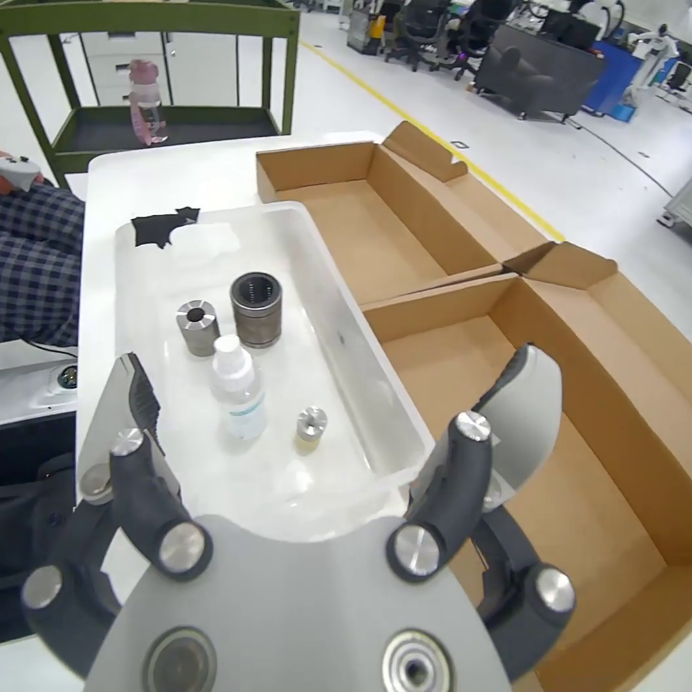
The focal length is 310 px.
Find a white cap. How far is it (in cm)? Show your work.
Location: (232, 364)
Opposite edges: (227, 335), (237, 390)
Size in pixels = √((237 - 227)² + (390 - 335)²) = 56 px
Actual size ≈ 4.0 cm
Distance from the camera = focal length × actual size / size in pixels = 310 × 4.0 / 56 = 22.1 cm
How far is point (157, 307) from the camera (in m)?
0.368
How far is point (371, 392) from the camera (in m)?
0.260
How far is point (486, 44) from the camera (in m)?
3.125
